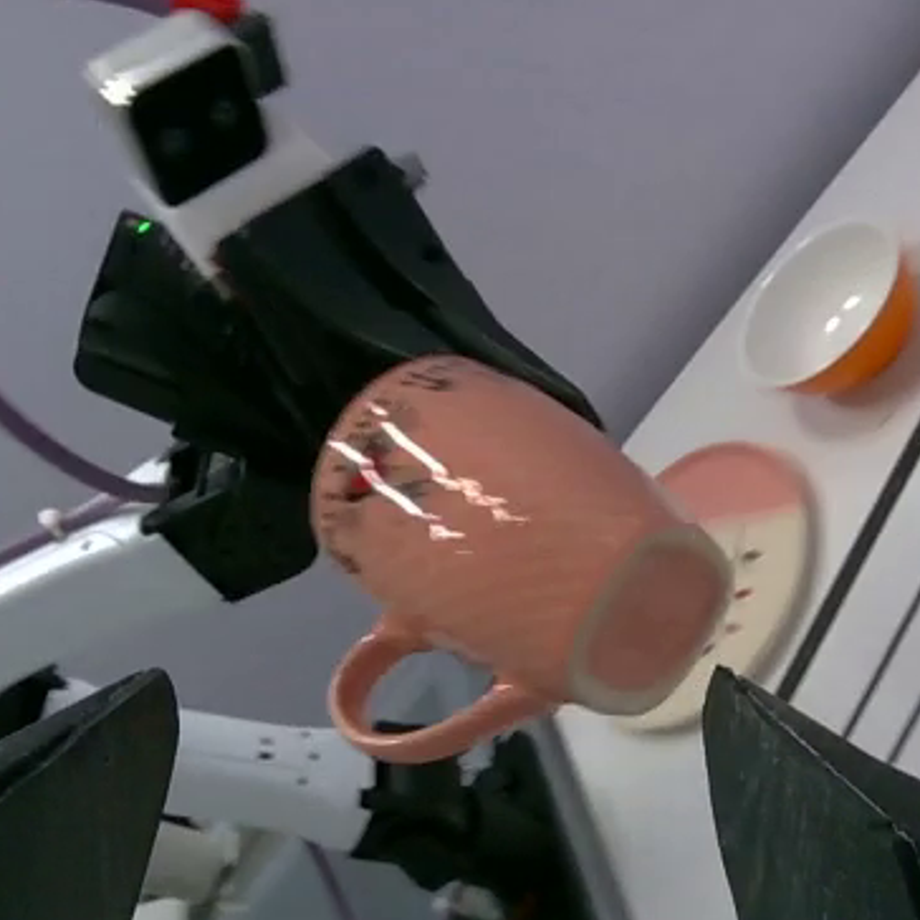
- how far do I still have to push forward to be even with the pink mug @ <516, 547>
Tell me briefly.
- The axial distance from the jaws to the pink mug @ <516, 547> is 0.053 m.
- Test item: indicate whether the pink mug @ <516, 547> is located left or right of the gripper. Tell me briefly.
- To grasp the pink mug @ <516, 547>, the jaws have to slide right.
